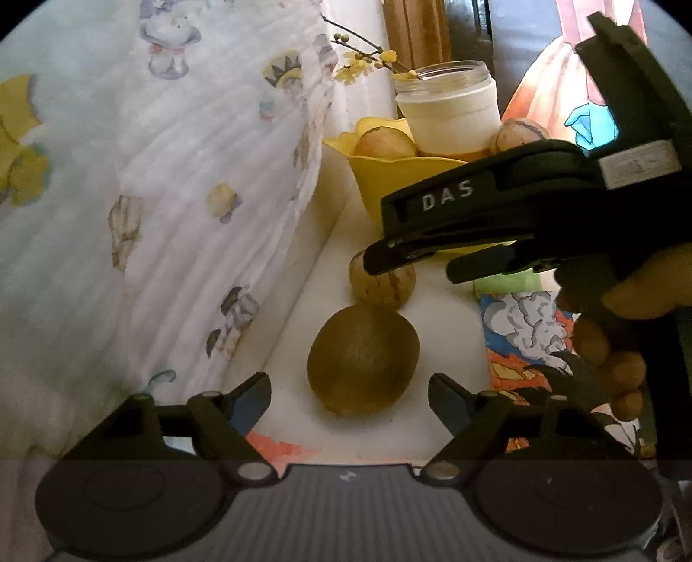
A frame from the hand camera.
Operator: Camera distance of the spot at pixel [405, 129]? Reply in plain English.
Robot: I'd estimate 10.5 inches.
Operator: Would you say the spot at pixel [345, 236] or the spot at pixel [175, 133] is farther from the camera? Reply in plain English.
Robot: The spot at pixel [345, 236] is further.
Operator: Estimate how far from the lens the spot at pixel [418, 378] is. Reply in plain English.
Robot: 7.2 inches.
